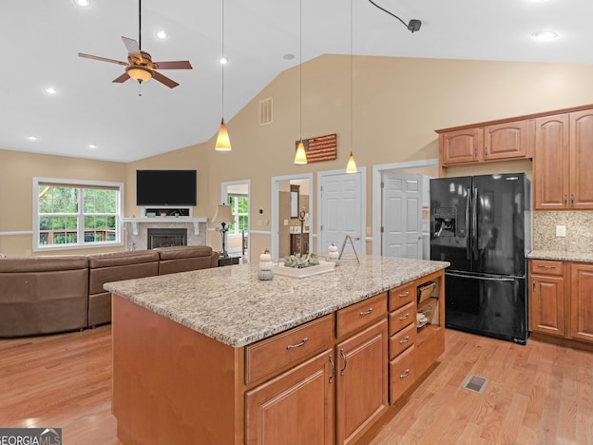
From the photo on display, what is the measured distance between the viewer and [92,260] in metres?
3.83

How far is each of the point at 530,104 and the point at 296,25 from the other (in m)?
2.91

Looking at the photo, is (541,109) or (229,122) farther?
(229,122)

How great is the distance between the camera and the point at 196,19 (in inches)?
171

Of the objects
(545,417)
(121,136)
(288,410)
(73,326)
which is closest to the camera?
(288,410)

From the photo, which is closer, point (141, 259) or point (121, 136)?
point (141, 259)

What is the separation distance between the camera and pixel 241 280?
2263mm

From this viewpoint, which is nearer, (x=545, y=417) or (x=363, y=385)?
(x=363, y=385)

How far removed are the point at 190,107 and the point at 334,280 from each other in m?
5.55

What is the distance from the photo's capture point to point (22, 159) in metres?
7.42

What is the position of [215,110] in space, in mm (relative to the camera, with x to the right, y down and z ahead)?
(-1650, -2266, 7001)

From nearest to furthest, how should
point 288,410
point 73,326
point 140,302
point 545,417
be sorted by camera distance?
point 288,410 < point 140,302 < point 545,417 < point 73,326

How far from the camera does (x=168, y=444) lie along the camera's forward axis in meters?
1.59

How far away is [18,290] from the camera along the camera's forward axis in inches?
140

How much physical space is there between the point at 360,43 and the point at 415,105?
113 cm

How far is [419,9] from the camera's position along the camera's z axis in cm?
308

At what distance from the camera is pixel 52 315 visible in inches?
145

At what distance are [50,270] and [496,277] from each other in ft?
15.3

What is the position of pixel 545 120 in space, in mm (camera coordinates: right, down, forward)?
(2559, -1048, 3528)

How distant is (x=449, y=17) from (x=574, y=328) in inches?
124

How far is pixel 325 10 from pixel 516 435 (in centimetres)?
409

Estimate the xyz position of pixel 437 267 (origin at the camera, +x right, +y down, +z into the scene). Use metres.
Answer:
(1.17, 0.37, 2.85)

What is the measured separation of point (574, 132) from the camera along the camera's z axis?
3.39 metres
